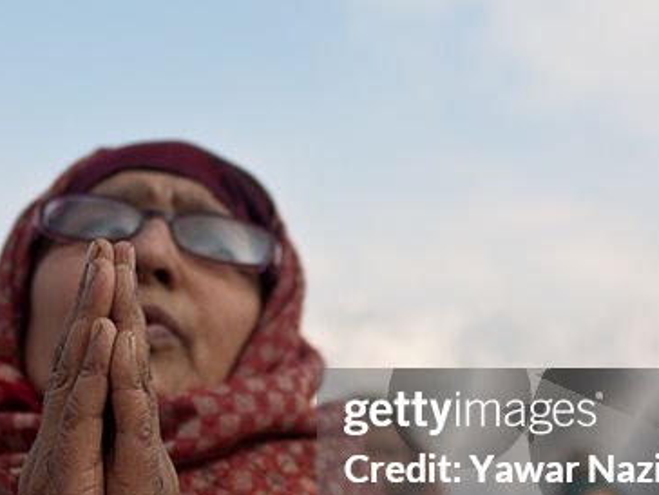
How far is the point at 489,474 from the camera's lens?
214 cm

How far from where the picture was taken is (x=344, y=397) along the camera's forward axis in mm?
2162

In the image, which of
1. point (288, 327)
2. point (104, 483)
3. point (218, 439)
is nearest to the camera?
point (104, 483)

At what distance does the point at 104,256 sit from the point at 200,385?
2.07ft

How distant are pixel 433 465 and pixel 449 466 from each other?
0.03 meters

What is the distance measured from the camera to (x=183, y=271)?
6.85 feet

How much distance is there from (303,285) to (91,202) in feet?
1.47

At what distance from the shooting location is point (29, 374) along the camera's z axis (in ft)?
6.95

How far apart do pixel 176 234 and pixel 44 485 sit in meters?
0.77

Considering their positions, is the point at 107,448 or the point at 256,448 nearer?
the point at 107,448

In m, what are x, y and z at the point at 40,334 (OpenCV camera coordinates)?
(-0.48, 0.15, 2.08)

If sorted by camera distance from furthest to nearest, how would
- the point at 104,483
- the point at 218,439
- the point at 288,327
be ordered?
the point at 288,327, the point at 218,439, the point at 104,483

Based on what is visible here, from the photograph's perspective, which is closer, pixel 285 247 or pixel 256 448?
pixel 256 448

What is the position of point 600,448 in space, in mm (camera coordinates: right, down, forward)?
(448, 339, 2226)

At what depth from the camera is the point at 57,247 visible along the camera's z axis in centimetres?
215

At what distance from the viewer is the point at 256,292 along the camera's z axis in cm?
223

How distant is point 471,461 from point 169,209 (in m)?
0.66

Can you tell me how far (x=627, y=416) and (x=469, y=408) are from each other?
0.29m

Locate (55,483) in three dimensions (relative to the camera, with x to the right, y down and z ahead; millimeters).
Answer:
(-309, 267, 1404)

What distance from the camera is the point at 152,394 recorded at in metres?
1.45

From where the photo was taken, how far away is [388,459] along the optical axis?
2.10m

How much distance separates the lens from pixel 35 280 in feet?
7.07

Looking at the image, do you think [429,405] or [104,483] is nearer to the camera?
[104,483]
